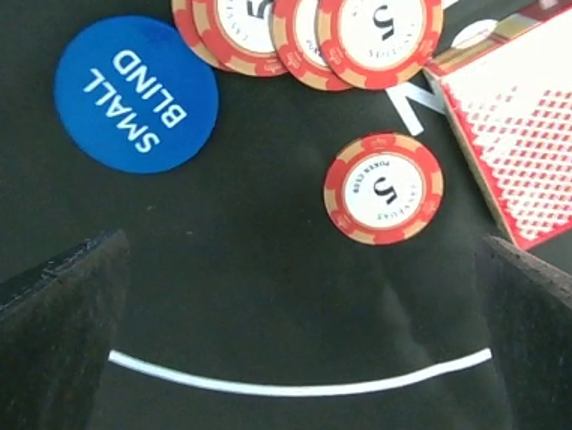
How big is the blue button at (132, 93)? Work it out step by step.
Real span ≈ 4.9 cm
Edge pixels: (79, 35), (190, 157)
Span in pixels = sqrt((190 - 79)^2 + (157 - 35)^2) = 165 px
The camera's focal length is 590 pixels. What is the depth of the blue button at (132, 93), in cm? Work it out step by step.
Distance = focal length * real span / span in pixels = 590 * 4.9 / 165 = 17.5 cm
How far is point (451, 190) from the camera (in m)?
0.201
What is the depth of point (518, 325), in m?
0.121
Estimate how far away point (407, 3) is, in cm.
17.0
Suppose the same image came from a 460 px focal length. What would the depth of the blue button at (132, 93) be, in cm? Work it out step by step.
Distance = focal length * real span / span in pixels = 460 * 4.9 / 165 = 13.7 cm
